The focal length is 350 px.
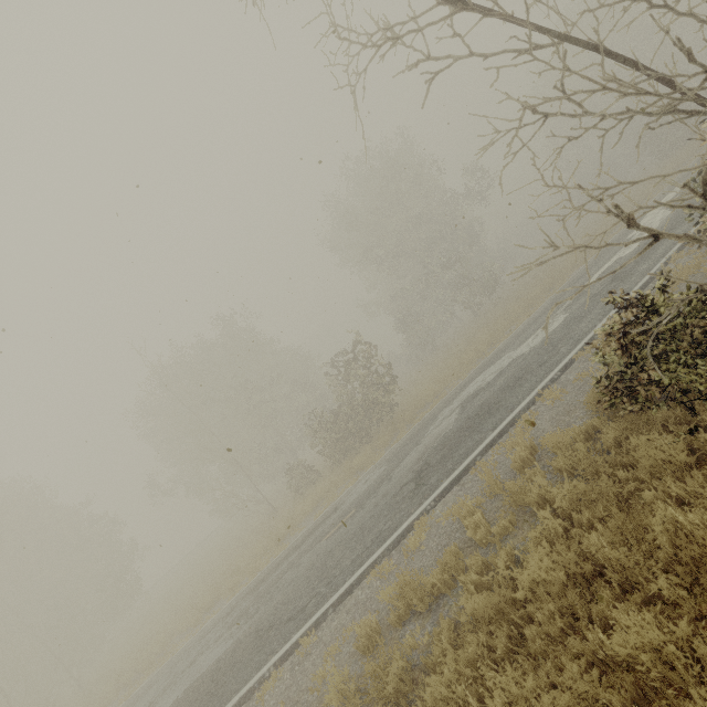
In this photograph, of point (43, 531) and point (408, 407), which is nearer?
point (408, 407)

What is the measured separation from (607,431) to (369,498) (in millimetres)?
8061

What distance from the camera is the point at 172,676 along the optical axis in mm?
11328

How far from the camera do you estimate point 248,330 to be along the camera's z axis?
32.0 m

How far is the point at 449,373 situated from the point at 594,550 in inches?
670

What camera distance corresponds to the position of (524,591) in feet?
14.4

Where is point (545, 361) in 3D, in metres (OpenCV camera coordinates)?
(5.94, 0.26, 10.95)

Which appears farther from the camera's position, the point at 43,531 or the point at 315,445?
the point at 43,531

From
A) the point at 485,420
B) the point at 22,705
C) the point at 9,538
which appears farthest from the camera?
the point at 9,538

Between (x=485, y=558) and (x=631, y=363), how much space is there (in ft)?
12.4

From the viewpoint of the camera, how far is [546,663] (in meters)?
4.07

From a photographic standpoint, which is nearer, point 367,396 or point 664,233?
point 664,233

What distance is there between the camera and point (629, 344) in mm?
4637

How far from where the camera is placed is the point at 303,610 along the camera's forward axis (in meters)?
8.72

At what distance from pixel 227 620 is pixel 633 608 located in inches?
512

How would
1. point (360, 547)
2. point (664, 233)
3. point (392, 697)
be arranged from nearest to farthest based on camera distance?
point (664, 233), point (392, 697), point (360, 547)

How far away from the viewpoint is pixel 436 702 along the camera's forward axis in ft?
13.5

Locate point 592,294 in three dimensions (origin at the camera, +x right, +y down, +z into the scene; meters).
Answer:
(8.84, -2.19, 13.07)

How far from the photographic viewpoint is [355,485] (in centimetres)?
1514
